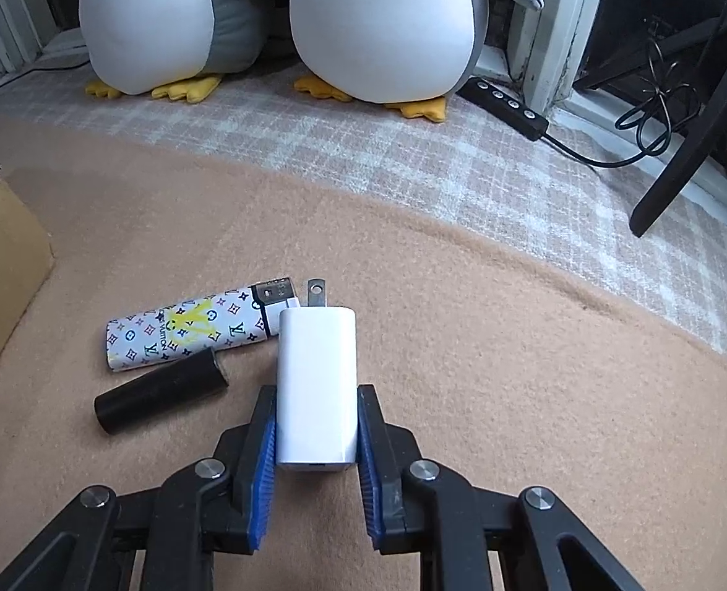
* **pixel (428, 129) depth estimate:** 8.8 in
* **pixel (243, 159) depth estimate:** 7.9 in
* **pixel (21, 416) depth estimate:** 4.5 in
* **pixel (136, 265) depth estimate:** 6.3 in
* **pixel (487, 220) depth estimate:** 7.4 in
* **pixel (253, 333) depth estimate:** 5.4 in
